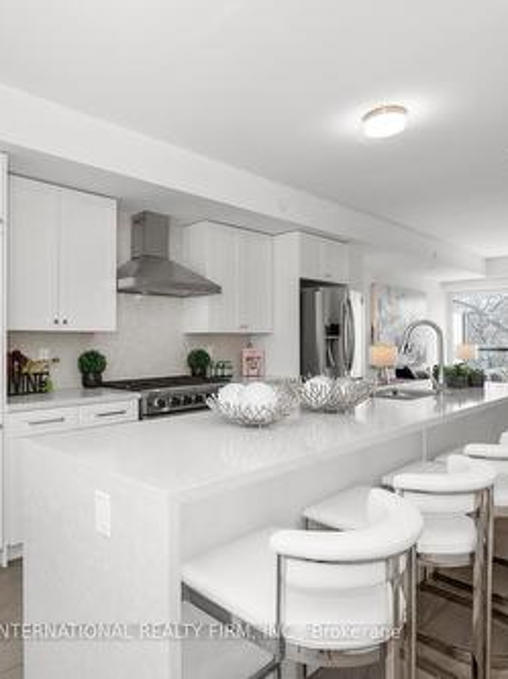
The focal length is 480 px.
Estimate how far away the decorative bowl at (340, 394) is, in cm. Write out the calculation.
Endpoints: (298, 391), (371, 395)
Real span ~ 31.8 cm
Span in pixels = sqrt((371 - 298)**2 + (395 - 391)**2) = 73 px
Depth = focal length * real span / span in pixels = 480 * 31.8 / 73 = 209.1 cm
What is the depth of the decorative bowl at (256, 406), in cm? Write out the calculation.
Endpoints: (208, 404), (294, 404)
Real span ~ 31.9 cm
Span in pixels = 294 - 208 = 86 px
Depth = focal length * real span / span in pixels = 480 * 31.9 / 86 = 178.0 cm
